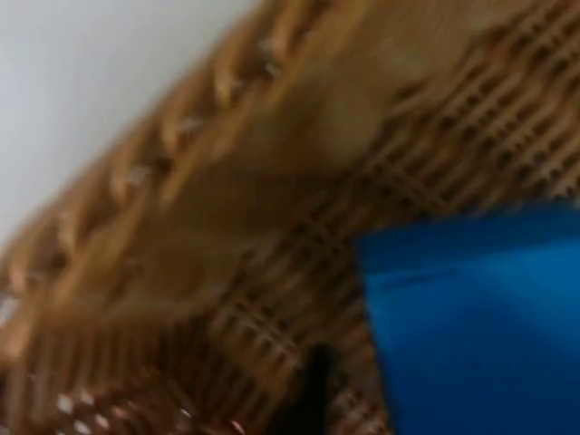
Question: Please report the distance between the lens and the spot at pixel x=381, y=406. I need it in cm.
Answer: The spot at pixel x=381, y=406 sits about 15.1 centimetres away.

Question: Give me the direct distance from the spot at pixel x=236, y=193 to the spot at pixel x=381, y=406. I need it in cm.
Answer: Approximately 7.0 centimetres.

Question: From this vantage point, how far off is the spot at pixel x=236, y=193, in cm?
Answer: About 13.3 centimetres from the camera.

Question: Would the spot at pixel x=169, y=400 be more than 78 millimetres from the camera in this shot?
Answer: Yes.

